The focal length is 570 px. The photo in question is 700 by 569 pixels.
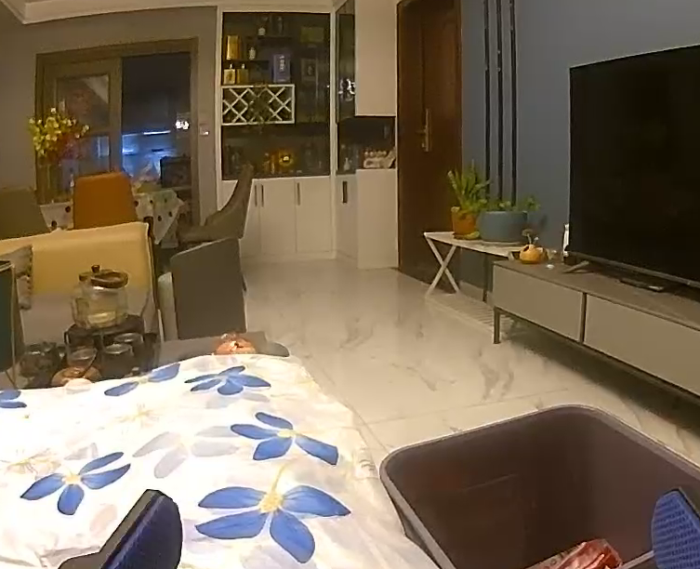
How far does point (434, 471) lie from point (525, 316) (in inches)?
74.11

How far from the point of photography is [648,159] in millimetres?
1824

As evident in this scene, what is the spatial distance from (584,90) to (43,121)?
3.232m

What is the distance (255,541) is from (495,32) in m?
3.232

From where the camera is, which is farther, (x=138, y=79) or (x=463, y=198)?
(x=138, y=79)

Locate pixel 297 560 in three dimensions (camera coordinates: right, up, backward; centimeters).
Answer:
(-3.5, -16.5, -31.9)

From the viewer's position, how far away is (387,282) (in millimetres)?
4027

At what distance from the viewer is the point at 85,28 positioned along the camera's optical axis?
4364 mm

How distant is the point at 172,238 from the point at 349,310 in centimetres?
130.3

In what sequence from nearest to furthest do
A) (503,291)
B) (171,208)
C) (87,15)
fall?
(503,291)
(171,208)
(87,15)

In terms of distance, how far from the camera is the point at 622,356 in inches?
66.85

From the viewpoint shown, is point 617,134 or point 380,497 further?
point 617,134

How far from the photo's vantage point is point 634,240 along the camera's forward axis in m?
1.929

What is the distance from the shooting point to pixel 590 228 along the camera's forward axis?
2.163 m

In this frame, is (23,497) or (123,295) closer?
(23,497)

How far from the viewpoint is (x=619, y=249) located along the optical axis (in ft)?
6.626

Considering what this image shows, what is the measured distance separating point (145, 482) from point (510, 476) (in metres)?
0.333

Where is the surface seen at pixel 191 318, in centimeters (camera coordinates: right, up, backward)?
(-62.5, -12.4, -219.4)

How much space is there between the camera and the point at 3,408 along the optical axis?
0.572m

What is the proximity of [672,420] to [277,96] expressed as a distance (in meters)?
4.256

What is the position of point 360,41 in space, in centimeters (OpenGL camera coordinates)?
(4.2, 197.7, -438.3)

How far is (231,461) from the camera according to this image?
42.9 centimetres

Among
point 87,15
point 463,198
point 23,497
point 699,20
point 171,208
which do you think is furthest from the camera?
point 87,15
